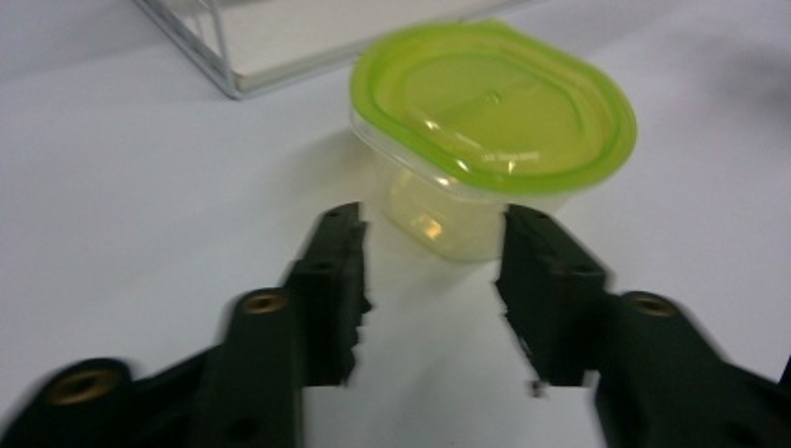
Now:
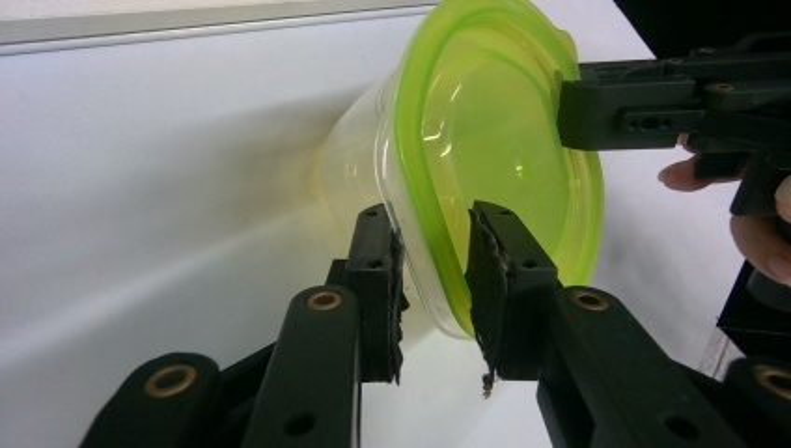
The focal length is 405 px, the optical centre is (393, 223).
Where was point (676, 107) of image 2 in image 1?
moved
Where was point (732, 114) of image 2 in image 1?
out of view
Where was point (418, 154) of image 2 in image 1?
moved
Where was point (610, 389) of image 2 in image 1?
on the gripper
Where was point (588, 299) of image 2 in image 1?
on the gripper
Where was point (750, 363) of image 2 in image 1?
on the gripper
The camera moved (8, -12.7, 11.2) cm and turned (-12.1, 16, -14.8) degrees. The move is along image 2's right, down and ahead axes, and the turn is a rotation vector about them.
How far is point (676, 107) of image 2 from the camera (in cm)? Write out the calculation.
Match in image 1: it moved, so can't triangulate
Depth ≈ 13.1 cm
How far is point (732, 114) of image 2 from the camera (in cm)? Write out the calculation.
Match in image 1: out of view, so can't triangulate
Depth ≈ 12.2 cm
